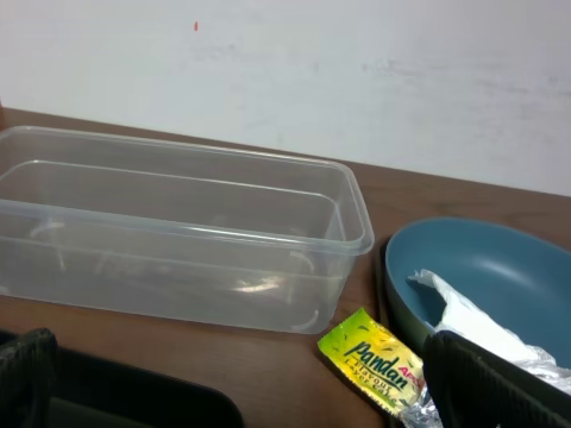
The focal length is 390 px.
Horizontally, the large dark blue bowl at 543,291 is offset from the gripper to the right.
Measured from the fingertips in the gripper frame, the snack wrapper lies 9 cm to the right, 13 cm down and 13 cm forward.
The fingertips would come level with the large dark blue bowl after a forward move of 22 cm.
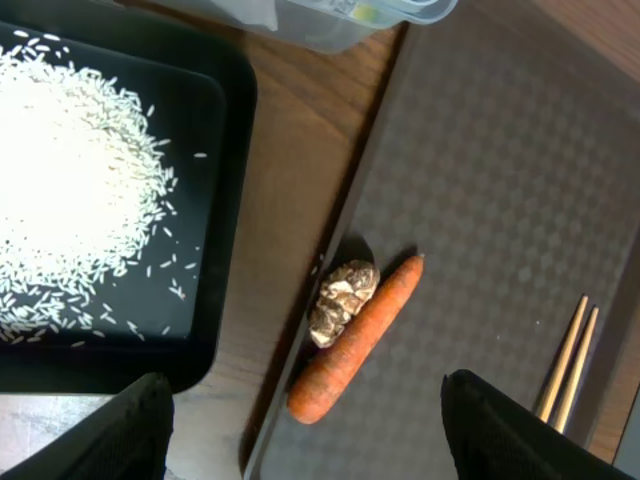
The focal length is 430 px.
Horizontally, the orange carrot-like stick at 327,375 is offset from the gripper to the right.
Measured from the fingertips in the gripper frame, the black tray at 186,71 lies 7 cm to the left, 5 cm up and 19 cm forward.
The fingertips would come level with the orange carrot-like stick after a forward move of 13 cm.
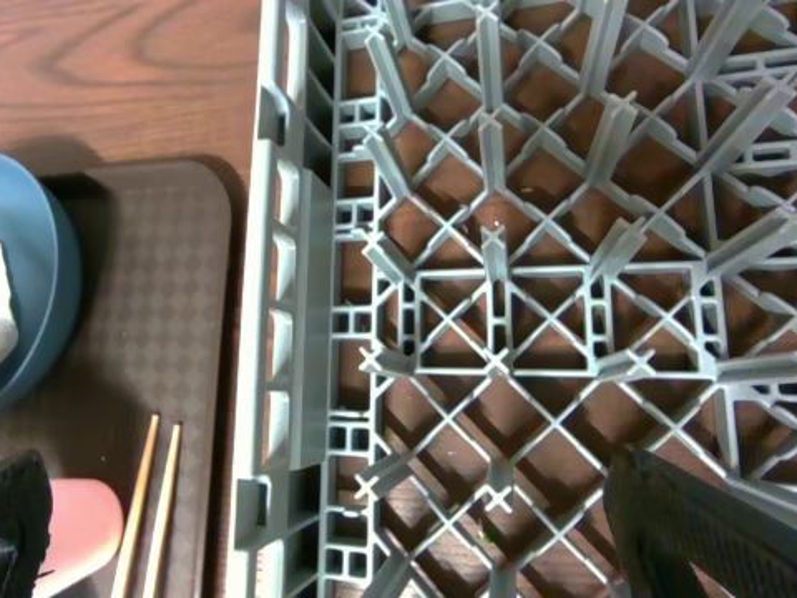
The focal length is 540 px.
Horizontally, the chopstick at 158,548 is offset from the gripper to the left.
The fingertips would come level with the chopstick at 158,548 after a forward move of 17 cm.
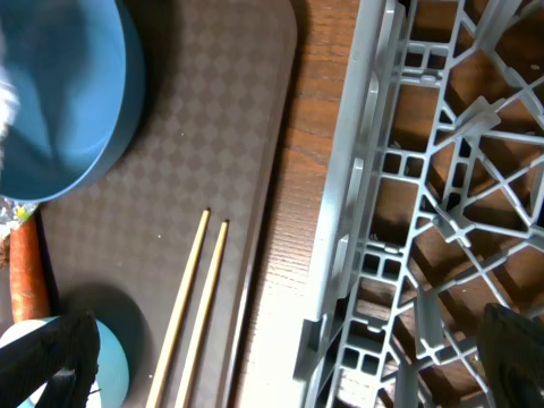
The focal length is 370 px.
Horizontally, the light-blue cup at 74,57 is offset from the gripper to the left.
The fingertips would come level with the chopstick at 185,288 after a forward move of 17 cm.
